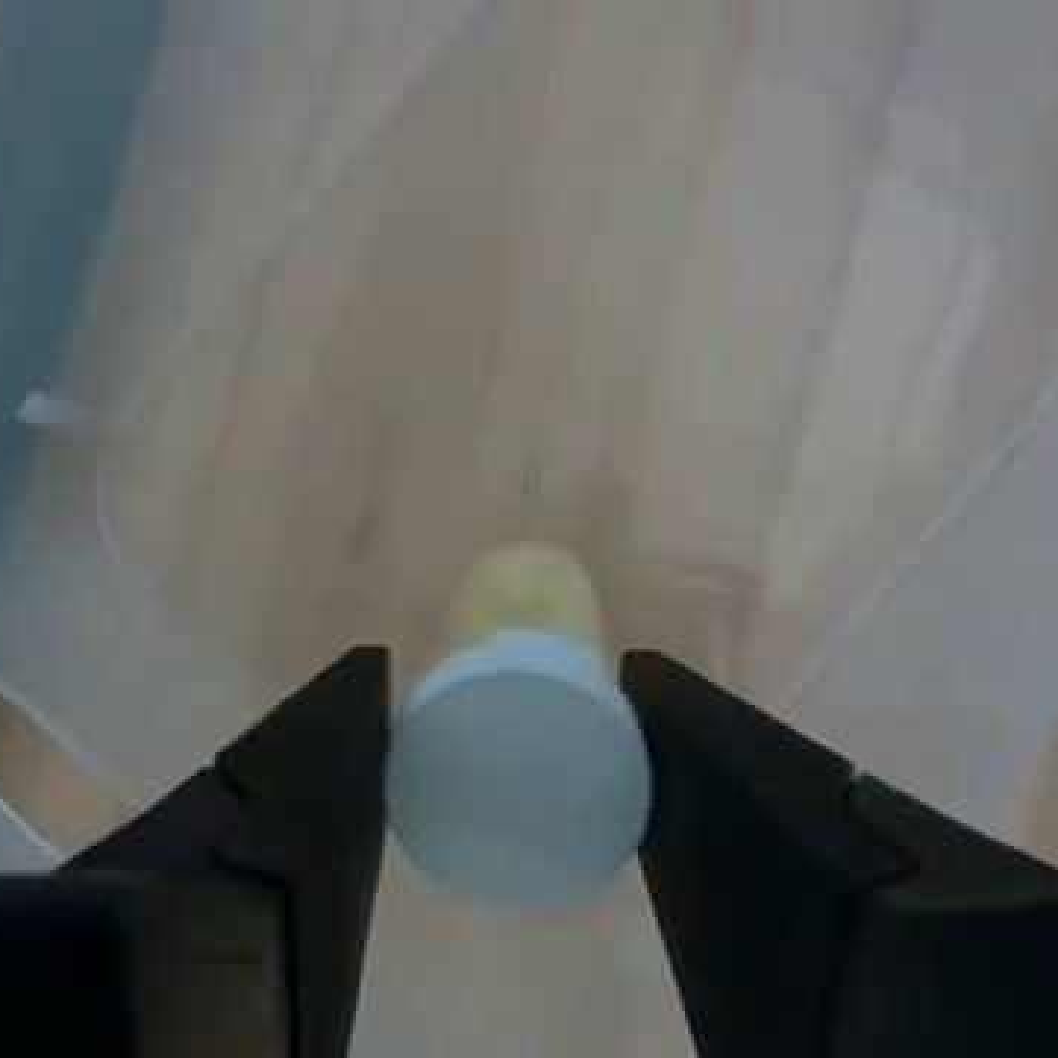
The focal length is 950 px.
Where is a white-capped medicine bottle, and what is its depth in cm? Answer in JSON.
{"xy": [518, 774], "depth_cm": 8.6}
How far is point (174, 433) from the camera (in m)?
0.158
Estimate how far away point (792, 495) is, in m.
0.147
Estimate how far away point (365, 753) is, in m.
0.084
